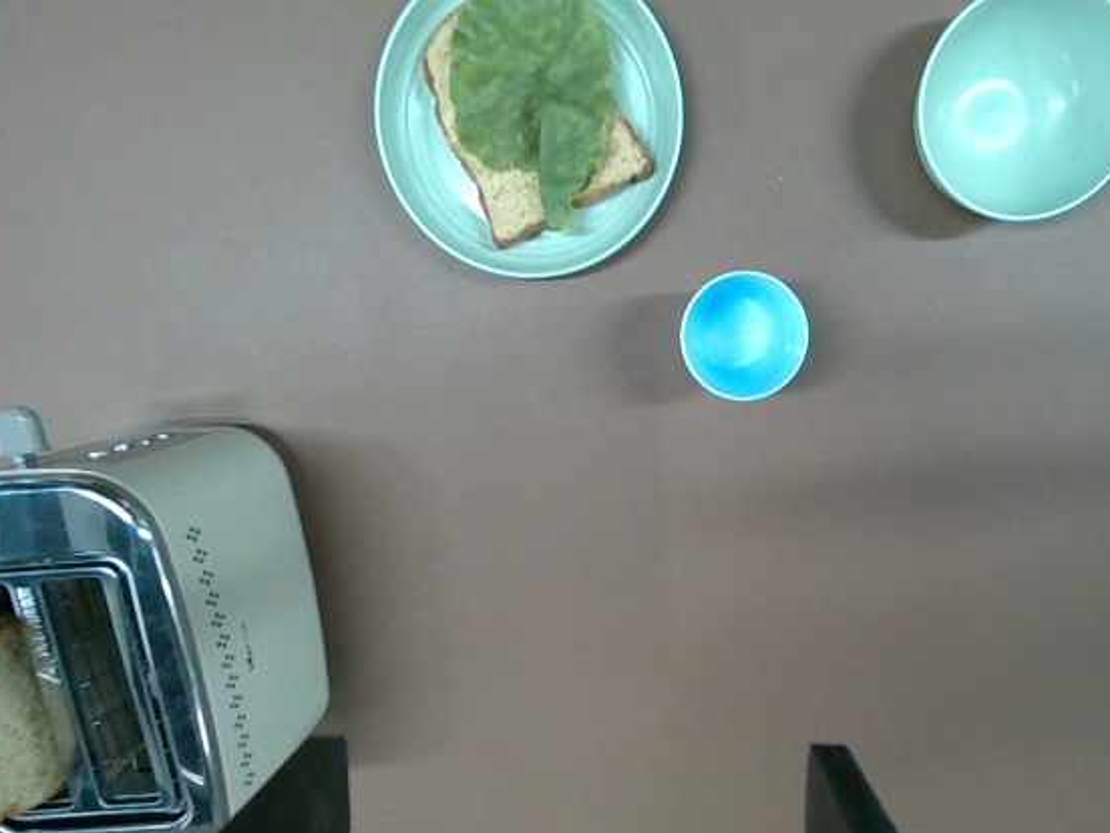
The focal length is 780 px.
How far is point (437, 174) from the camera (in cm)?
51.8
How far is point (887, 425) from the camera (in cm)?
56.6
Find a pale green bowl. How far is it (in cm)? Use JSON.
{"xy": [1034, 85], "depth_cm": 49.9}
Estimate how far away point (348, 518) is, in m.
0.59
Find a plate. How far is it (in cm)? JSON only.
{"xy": [431, 182], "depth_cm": 51.8}
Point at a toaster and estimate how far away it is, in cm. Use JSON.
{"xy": [145, 554], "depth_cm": 41.3}
